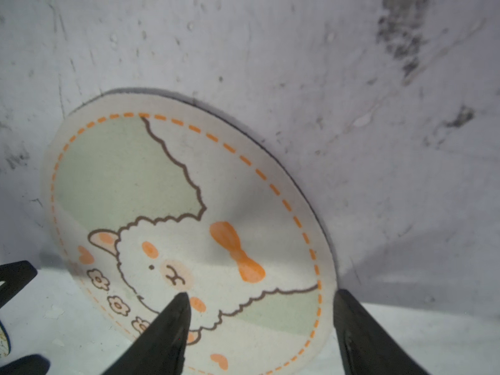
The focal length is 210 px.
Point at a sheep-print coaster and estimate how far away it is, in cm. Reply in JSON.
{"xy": [177, 210], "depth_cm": 10.8}
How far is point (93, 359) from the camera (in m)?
0.21
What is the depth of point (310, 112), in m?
0.07
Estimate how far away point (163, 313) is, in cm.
7.9
